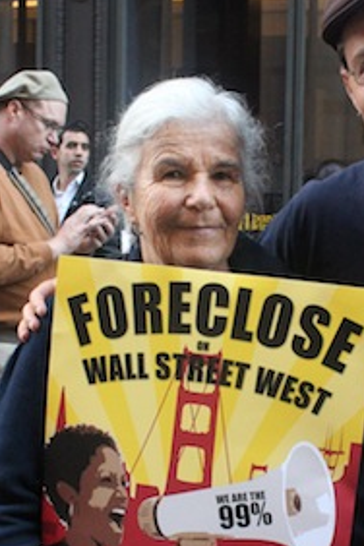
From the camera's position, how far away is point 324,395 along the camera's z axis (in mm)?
1632

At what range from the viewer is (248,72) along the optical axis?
882 centimetres

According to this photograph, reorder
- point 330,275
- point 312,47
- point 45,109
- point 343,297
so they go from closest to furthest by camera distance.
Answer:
point 343,297 < point 330,275 < point 45,109 < point 312,47

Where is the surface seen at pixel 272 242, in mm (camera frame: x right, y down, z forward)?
(181, -60, 2132)

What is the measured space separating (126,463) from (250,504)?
8.1 inches

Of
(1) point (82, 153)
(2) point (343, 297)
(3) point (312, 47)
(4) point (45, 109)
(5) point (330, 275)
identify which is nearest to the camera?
(2) point (343, 297)

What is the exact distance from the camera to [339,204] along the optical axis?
6.66 feet

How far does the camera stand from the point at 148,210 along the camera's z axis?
1849mm

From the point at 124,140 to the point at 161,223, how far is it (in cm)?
18

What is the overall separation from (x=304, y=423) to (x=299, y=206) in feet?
1.98

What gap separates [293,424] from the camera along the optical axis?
5.34 ft

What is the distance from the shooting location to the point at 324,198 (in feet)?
6.78

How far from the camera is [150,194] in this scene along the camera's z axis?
1.85 m

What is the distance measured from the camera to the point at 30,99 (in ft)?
13.5

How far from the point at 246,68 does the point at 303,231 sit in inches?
274

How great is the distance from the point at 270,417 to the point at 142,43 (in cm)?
770

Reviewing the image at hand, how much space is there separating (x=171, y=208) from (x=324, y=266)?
0.36 m

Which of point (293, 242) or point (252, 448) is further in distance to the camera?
point (293, 242)

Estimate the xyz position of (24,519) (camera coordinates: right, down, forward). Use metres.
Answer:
(-0.26, 0.41, 1.75)

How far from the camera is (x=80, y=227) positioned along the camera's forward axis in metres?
3.70

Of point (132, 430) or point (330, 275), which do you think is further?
point (330, 275)

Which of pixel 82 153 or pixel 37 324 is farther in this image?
pixel 82 153

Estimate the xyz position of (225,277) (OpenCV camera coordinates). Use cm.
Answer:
(7, 1, 163)
